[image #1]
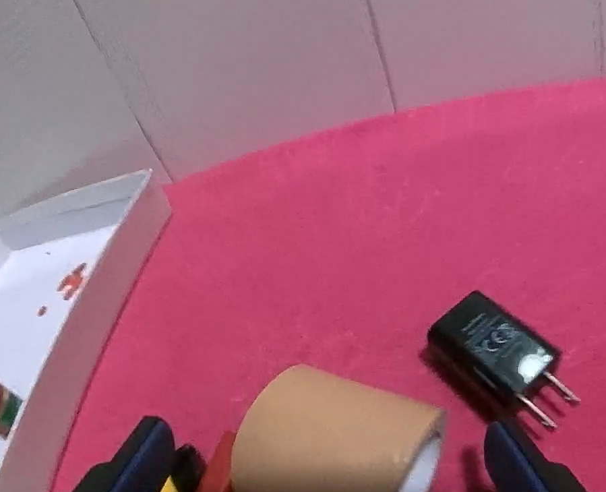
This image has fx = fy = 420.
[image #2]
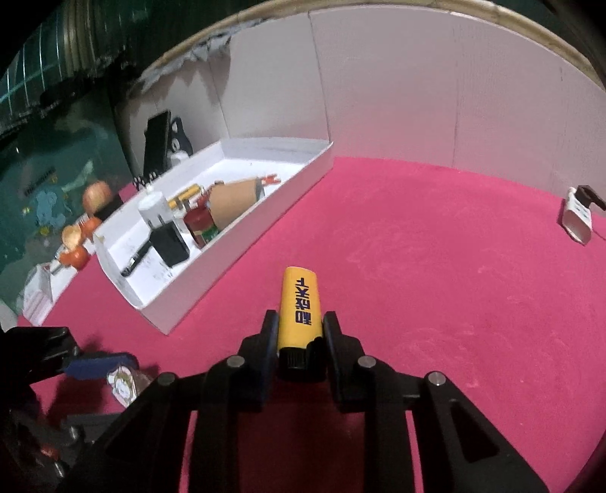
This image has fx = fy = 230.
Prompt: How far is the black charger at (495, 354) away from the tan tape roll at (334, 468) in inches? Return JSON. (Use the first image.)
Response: {"estimate_in": 2.7}

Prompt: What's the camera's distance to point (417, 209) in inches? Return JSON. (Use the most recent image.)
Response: {"estimate_in": 8.8}

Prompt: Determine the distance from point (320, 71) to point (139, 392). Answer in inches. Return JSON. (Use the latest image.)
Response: {"estimate_in": 15.6}

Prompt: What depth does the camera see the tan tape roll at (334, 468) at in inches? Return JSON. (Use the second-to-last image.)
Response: {"estimate_in": 3.5}

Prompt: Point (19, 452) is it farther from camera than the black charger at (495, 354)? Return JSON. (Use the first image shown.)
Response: {"estimate": true}

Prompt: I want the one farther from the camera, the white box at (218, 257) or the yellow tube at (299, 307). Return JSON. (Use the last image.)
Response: {"estimate": "white box"}

